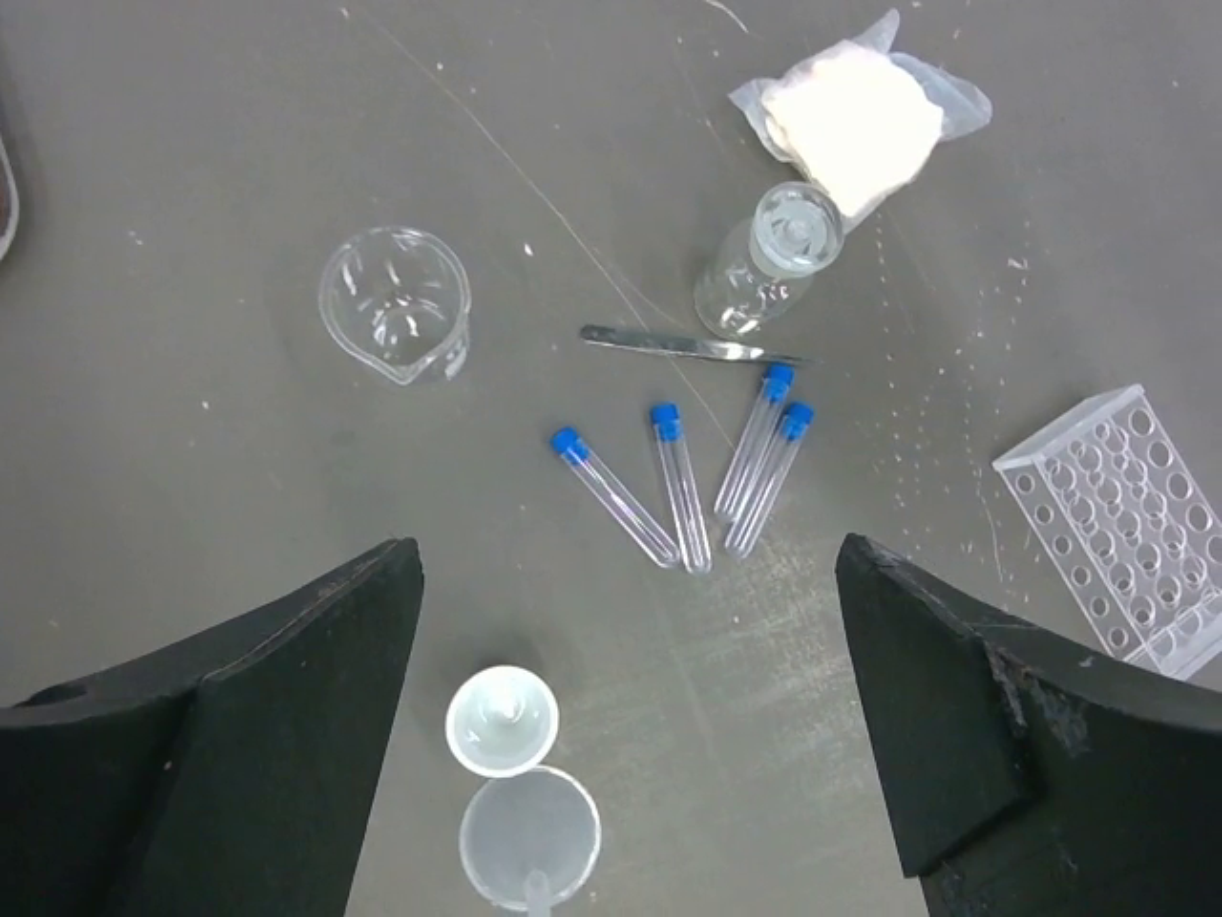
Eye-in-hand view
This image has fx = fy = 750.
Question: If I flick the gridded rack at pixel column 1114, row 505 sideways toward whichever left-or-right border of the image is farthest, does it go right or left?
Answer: left

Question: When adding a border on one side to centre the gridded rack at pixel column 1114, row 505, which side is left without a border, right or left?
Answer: left

